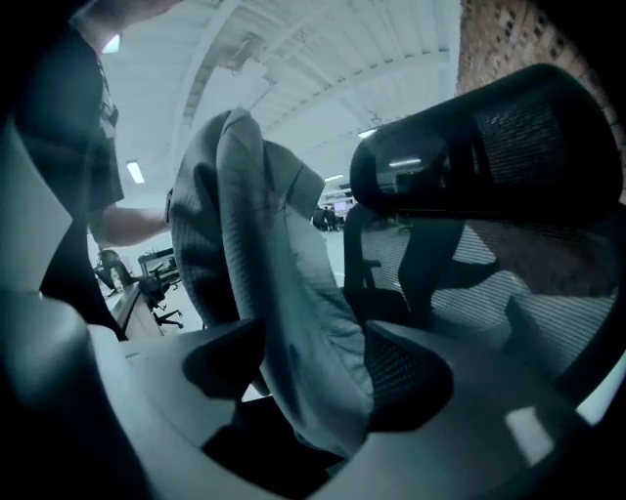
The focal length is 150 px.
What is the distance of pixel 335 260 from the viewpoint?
4.012 m

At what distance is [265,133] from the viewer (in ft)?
8.913

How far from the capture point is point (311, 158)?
465.3cm

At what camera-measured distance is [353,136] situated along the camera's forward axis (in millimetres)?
3344

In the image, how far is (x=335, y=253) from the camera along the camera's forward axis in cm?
433.5

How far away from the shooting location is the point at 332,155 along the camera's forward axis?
15.020 ft

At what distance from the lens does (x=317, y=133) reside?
121.25 inches
